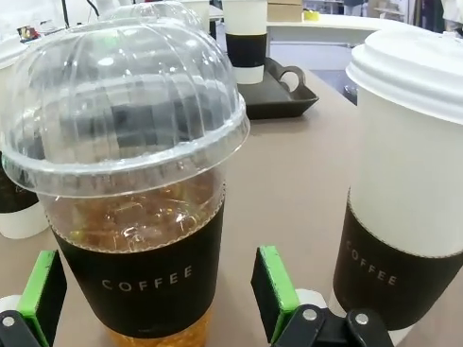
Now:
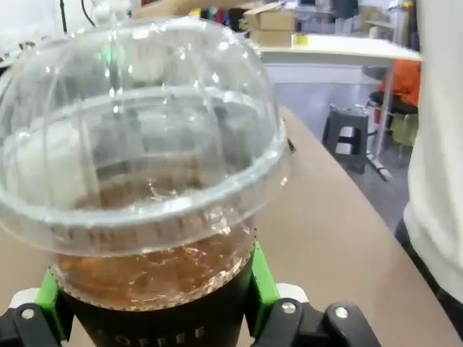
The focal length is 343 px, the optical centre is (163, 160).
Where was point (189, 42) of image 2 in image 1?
moved
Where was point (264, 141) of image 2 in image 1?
moved
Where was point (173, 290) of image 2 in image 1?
moved
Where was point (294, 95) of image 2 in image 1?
hidden
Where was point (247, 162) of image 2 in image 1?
moved
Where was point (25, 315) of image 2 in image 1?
on the gripper
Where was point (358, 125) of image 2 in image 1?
hidden
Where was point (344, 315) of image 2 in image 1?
on the gripper
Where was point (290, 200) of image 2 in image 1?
[316, 154]
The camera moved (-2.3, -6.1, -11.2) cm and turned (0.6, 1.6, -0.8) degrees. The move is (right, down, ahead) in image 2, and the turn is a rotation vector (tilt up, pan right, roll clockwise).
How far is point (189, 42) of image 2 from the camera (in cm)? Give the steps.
In image 1: it moved, so can't triangulate
Depth: about 8.2 cm
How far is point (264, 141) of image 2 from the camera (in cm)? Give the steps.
In image 1: it moved, so can't triangulate
Depth: about 8.3 cm
